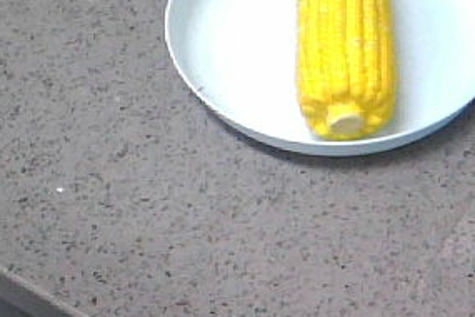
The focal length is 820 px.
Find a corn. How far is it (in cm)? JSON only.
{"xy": [347, 67], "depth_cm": 38.4}
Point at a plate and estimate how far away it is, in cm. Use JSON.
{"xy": [232, 5], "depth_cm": 47.0}
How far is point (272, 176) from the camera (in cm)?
40.9
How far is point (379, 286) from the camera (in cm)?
37.6
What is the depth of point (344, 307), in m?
0.370
